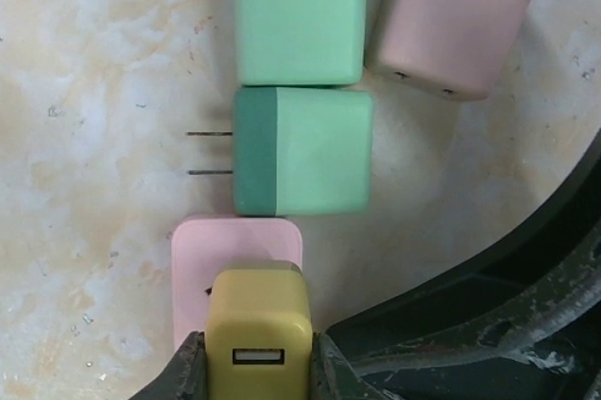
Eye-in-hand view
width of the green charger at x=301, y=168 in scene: 4 centimeters
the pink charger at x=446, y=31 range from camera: 16 centimeters
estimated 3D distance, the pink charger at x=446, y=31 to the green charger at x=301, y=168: 6 centimeters
